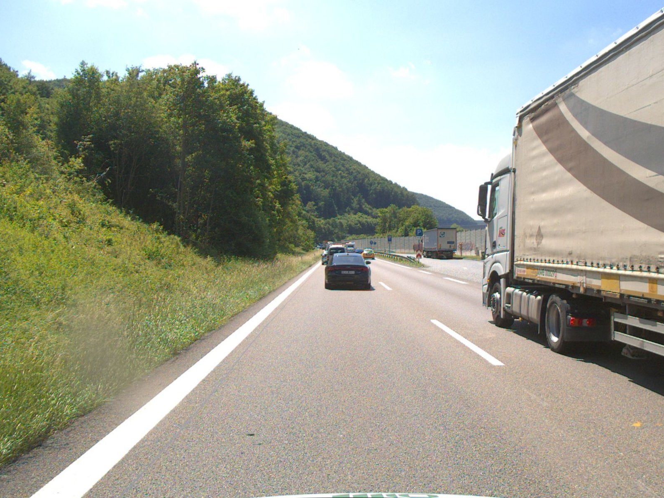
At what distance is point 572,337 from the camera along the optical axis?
398 inches

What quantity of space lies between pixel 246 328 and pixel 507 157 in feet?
20.5

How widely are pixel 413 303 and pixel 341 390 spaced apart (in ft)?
42.2

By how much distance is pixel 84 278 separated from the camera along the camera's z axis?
658 inches

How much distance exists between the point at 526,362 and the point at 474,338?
2761 mm

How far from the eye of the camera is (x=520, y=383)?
7829 mm

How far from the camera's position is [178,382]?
7.81 metres

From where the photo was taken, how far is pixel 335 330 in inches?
514

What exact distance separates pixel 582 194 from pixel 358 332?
5.02 metres

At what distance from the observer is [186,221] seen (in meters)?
45.6

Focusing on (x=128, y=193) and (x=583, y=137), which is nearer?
(x=583, y=137)

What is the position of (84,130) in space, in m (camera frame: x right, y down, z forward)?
(-17.03, -7.80, 46.48)

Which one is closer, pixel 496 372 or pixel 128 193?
pixel 496 372

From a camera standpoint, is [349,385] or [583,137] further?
[583,137]

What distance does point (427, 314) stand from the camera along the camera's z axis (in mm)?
16601

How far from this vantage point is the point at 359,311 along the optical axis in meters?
17.0

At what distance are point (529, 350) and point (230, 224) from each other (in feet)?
120

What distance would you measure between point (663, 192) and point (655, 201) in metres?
0.18

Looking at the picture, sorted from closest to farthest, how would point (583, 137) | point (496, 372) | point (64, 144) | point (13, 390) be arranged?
point (13, 390), point (496, 372), point (583, 137), point (64, 144)

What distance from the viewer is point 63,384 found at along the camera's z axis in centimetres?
636

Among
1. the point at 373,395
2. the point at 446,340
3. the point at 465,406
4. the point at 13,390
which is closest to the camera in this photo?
the point at 13,390

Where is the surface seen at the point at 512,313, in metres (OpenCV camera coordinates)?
(3.55, 1.20, 13.09)

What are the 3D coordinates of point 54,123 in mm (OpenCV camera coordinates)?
(-18809, -8144, 45956)
